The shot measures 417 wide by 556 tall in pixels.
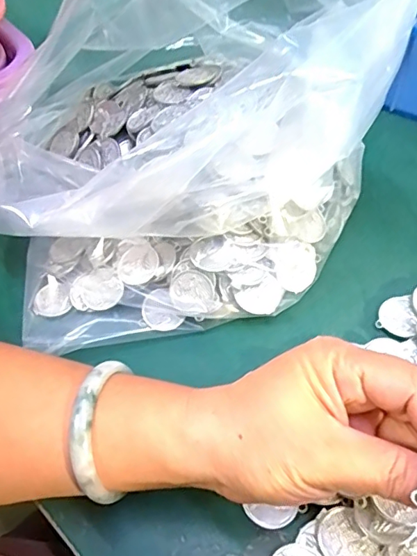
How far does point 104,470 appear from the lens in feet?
0.762

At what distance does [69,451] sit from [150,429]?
0.039 meters

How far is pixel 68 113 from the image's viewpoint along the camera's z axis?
16.12 inches

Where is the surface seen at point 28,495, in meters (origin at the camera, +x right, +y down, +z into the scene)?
(-0.092, 0.111, 0.255)

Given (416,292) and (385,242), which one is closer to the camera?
(416,292)

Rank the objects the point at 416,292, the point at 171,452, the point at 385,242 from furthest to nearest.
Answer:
the point at 385,242 → the point at 416,292 → the point at 171,452

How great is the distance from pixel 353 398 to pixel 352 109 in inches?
5.43

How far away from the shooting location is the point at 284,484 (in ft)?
0.667

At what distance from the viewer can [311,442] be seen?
0.202m

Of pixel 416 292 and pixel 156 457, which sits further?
pixel 416 292

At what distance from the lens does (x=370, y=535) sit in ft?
0.842

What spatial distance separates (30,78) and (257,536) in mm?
324

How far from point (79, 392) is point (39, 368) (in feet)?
0.098

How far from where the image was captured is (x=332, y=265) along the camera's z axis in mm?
366

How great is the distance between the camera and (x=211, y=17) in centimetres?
34.0

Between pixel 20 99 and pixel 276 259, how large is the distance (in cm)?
21.7

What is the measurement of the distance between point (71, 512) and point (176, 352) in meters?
0.114

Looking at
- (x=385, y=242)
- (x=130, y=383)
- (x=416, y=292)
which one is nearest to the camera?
(x=130, y=383)

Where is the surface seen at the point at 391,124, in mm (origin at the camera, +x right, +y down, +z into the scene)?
(160, -135, 461)

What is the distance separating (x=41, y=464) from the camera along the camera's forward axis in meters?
0.238

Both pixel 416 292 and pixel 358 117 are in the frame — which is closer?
pixel 358 117

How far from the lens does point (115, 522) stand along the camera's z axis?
0.891 feet

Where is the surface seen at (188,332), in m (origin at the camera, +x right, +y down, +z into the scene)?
(-0.013, 0.036, 0.336)
